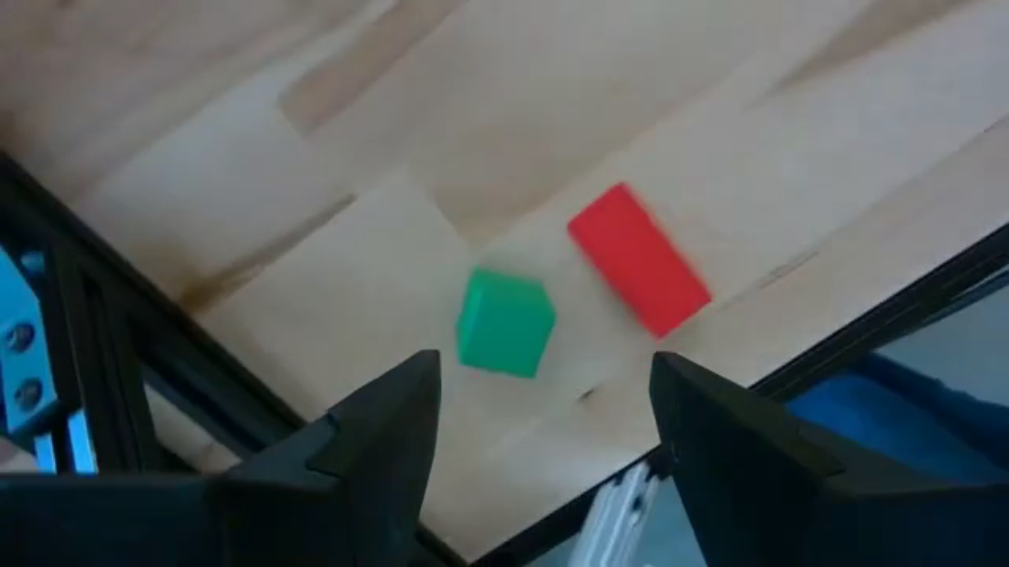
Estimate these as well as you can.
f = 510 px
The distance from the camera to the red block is 20.6 centimeters.
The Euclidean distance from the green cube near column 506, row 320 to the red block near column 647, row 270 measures 6.1 centimeters.
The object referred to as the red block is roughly 6.0 centimeters long.
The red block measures 2.9 centimeters across.
